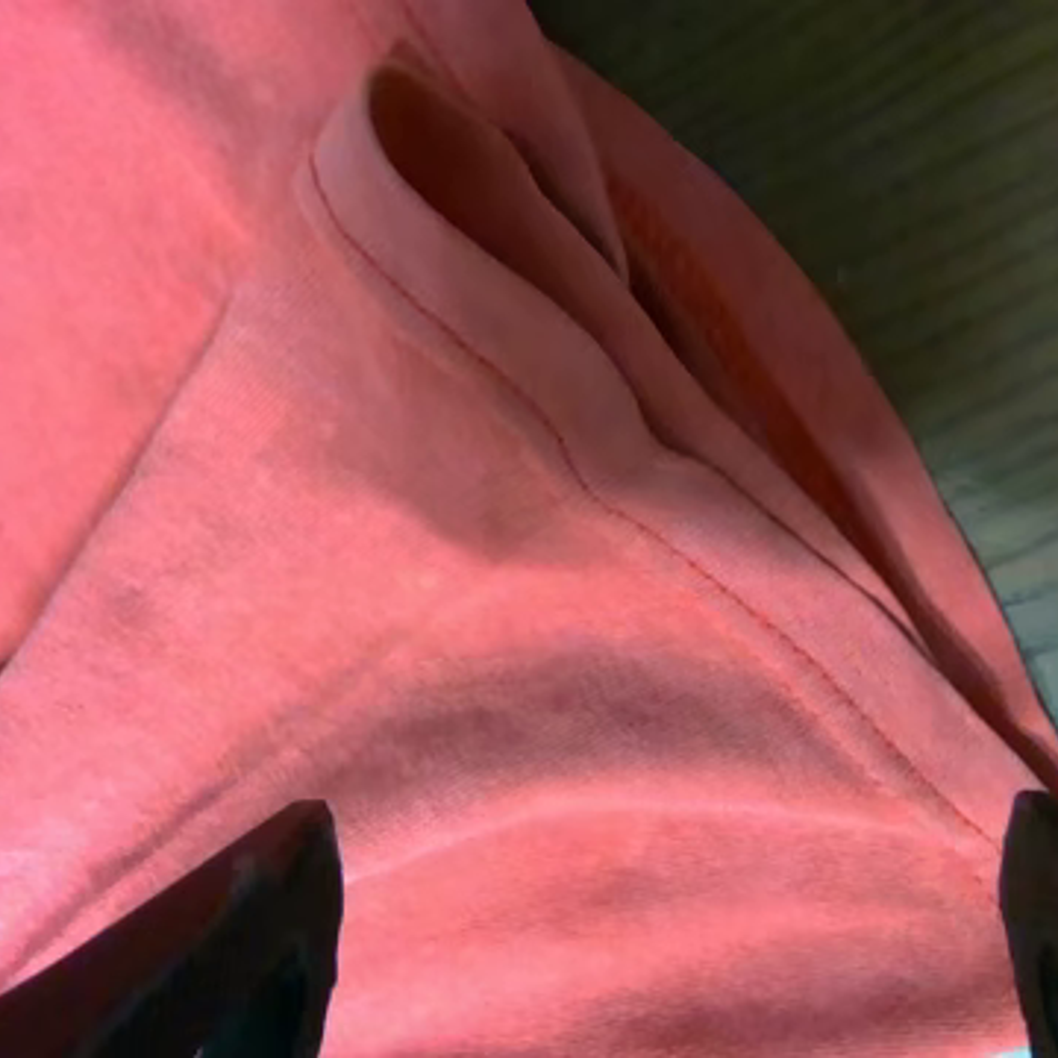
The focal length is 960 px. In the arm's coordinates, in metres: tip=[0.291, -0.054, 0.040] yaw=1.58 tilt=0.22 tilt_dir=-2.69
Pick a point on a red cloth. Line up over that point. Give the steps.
Red cloth: at (324, 454)
Going straight down, the gripper lands at: (697, 682)
Gap right in the image ≈ -0.054 m
Gap up in the image ≈ 0.033 m
Image right, in the arm's axes = (cos(yaw), sin(yaw)) = (cos(1.58), sin(1.58)) = (-0.009, 1.000)
Image up, in the arm's axes = (-sin(yaw), cos(yaw)) = (-1.000, -0.009)
Move = gap right * image right + gap up * image up = -0.054 * (-0.009, 1.000) + 0.033 * (-1.000, -0.009) = (-0.033, -0.054) m
Target = tip + move = (0.291, -0.054) + (-0.033, -0.054) = (0.258, -0.108) m
Distance to move = sqrt((-0.033)^2 + (-0.054)^2) = 0.063 m
Lined up before moving (within 0.02 m)? 0.063 >= 0.02, so no
